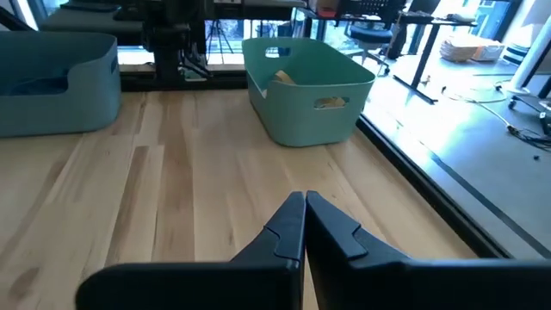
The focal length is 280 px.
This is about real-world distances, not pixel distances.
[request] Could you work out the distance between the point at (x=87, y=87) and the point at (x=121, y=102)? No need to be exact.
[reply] 15 centimetres
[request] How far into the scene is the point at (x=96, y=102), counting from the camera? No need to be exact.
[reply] 44 centimetres
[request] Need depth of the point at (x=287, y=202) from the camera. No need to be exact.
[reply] 9 centimetres
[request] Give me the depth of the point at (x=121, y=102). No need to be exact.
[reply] 56 centimetres
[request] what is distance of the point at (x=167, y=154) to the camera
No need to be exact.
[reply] 44 centimetres
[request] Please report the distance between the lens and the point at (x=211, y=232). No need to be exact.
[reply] 32 centimetres
